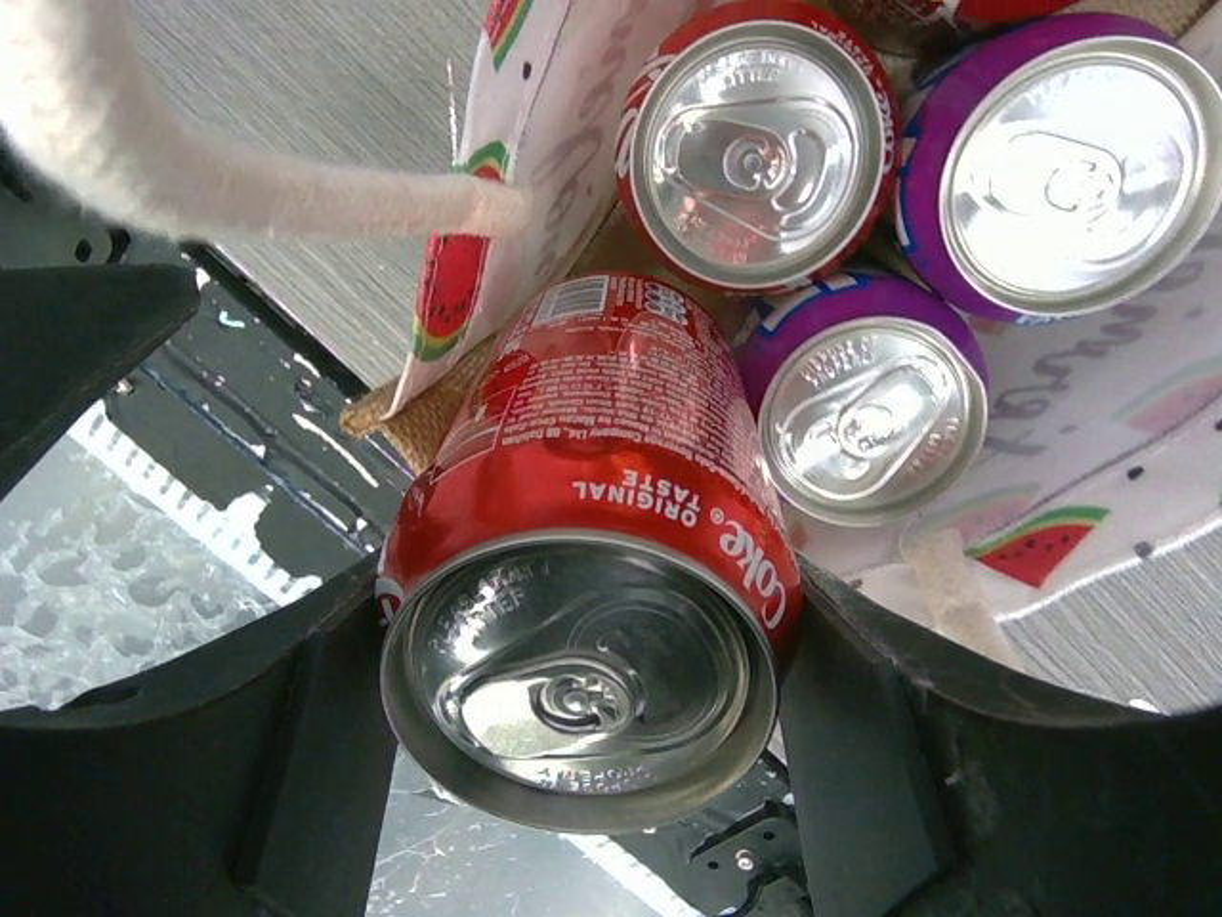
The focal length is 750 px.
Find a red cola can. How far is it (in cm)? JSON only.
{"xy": [592, 591], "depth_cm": 9.8}
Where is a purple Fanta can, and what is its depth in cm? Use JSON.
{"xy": [1062, 148], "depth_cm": 15.0}
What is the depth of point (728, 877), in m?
0.417
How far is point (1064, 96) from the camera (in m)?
0.147
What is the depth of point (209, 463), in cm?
36.4
